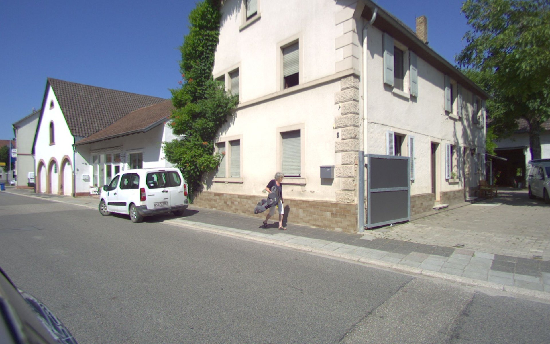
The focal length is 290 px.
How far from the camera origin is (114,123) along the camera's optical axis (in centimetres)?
2423

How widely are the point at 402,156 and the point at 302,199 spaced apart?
3.01 metres

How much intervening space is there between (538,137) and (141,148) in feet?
89.3

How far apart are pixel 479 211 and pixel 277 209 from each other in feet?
25.1

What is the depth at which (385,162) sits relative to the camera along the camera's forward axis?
7.44 metres

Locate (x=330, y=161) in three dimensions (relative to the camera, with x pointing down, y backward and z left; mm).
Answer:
(-243, -7584, -1575)

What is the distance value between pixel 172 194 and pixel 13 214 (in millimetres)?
7512

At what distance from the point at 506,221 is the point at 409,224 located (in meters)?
2.79

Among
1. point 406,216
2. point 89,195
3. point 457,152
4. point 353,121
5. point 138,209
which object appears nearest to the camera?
point 353,121

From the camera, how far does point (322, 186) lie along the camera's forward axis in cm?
780

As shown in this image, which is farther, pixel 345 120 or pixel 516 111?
pixel 516 111

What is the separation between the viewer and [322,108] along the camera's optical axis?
7.78 meters

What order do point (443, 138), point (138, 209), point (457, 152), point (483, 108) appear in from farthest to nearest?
point (483, 108)
point (457, 152)
point (443, 138)
point (138, 209)

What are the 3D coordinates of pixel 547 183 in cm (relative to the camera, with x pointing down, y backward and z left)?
(52, -1231, -1193)

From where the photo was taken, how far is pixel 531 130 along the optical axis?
24858mm

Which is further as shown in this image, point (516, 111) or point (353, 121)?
point (516, 111)

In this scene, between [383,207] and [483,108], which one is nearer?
[383,207]

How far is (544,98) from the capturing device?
57.8ft

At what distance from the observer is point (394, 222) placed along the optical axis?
764cm

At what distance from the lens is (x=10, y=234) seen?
24.4ft

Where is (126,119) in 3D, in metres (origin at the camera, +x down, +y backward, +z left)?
(-4.21, -23.81, 12.01)

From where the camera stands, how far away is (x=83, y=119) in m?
23.6

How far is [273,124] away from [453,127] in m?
8.47
